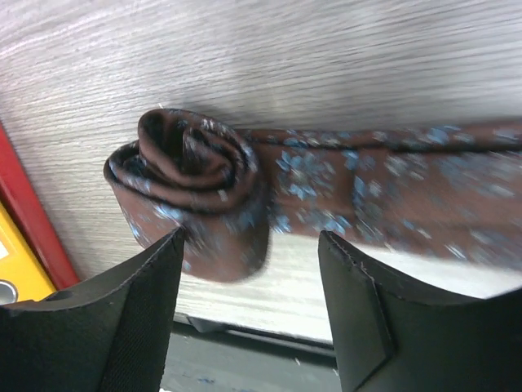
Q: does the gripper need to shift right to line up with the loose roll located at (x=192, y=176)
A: No
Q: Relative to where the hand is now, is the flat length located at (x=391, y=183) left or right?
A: right
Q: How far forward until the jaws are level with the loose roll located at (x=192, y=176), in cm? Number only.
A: 2.1
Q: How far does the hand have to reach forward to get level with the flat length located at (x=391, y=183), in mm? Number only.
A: 9
